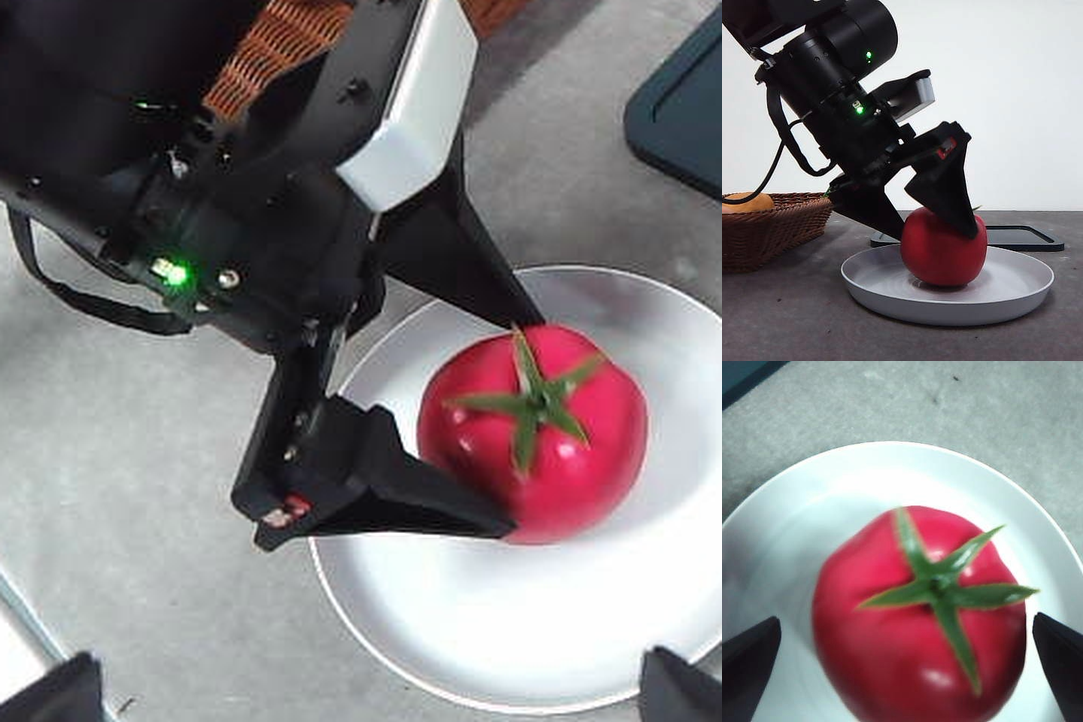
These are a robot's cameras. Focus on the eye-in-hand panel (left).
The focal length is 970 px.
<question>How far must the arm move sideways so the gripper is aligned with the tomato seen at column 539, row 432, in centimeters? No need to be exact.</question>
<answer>6 cm to the right</answer>
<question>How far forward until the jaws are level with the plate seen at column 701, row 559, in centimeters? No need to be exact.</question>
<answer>About 21 cm</answer>
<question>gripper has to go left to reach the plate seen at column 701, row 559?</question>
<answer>No</answer>
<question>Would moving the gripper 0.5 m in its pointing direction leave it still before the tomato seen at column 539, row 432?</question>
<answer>No</answer>
